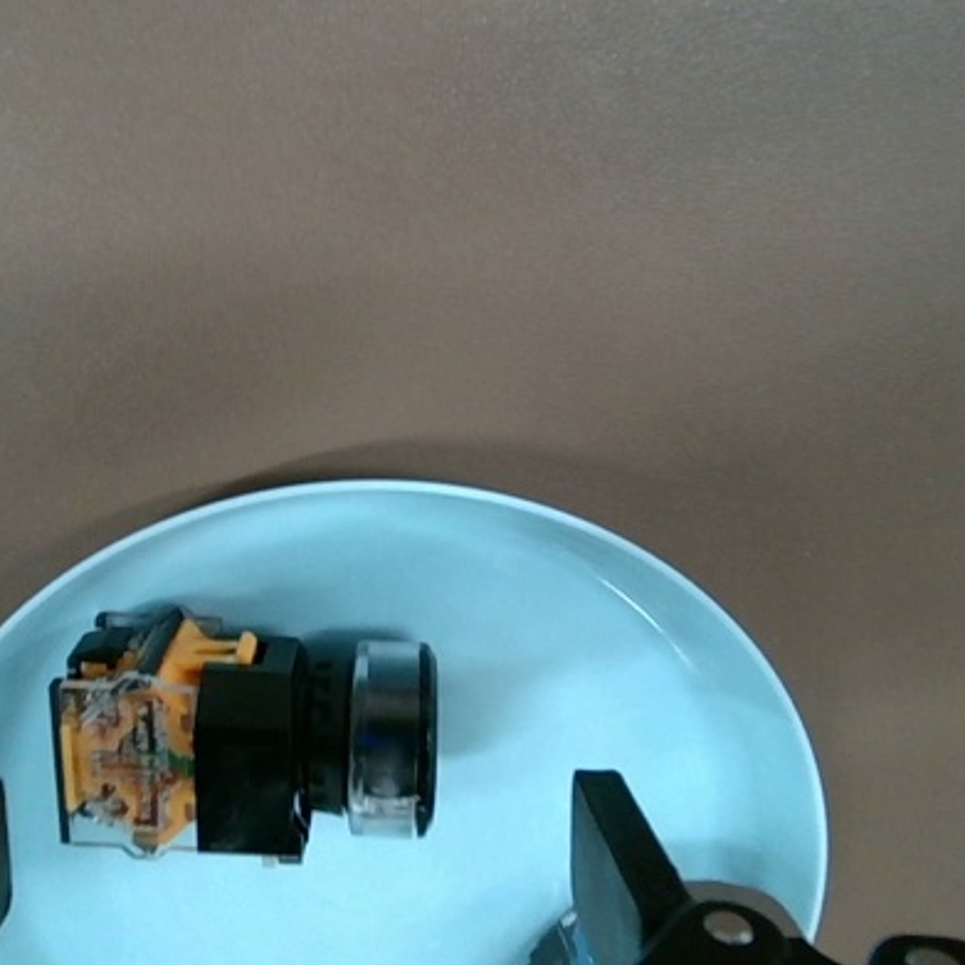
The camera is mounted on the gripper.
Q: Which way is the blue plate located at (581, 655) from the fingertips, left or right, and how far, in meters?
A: It comes to 0.055 m right.
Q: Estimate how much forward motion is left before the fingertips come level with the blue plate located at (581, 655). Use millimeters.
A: About 28 mm, forward only.
